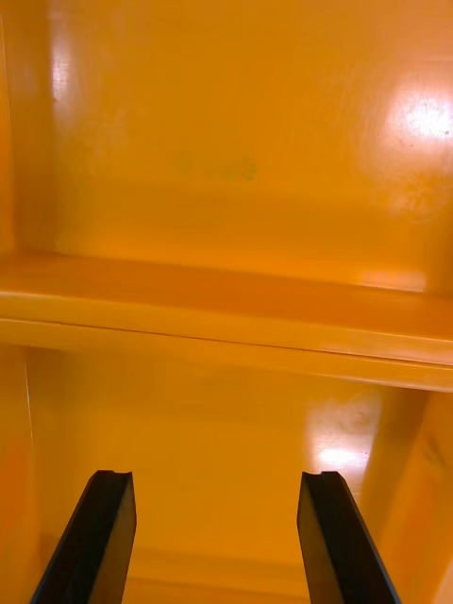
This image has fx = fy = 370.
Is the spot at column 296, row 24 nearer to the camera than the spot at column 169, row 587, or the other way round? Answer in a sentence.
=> Measured from the camera, the closer of the spot at column 169, row 587 and the spot at column 296, row 24 is the spot at column 296, row 24.
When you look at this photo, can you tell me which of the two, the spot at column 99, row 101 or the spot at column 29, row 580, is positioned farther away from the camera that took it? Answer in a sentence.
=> Comparing the spot at column 99, row 101 with the spot at column 29, row 580, the object at greater depth is the spot at column 29, row 580.
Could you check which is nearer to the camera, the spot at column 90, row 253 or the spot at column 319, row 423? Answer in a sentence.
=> In this photo, of the spot at column 90, row 253 and the spot at column 319, row 423, the one closer to the camera is the spot at column 90, row 253.
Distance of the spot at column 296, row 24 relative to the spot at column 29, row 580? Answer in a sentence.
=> The segment joining the spot at column 29, row 580 and the spot at column 296, row 24 has a length of 47.0 centimetres.
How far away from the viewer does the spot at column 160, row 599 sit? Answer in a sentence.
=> Relative to the camera, the spot at column 160, row 599 sits at a depth of 34.9 centimetres.
